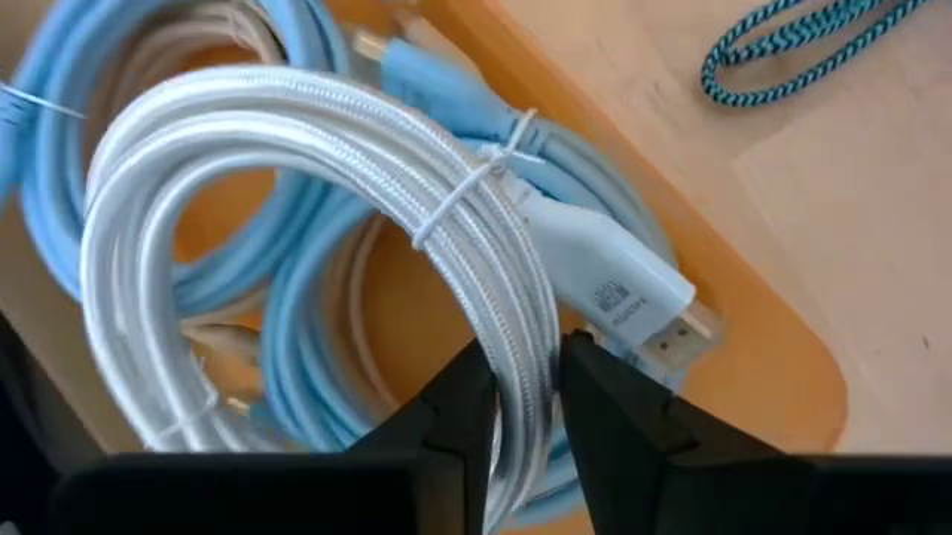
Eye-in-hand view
Estimate the straight-line distance from the gripper tips to the orange bin at x=409, y=305. No need to be exact. Answer: 7 centimetres
Please give the three-axis offset from the jaws to the white coil at x=371, y=141. No need to be exact. Answer: 3 centimetres to the left, 5 centimetres up, 1 centimetre back
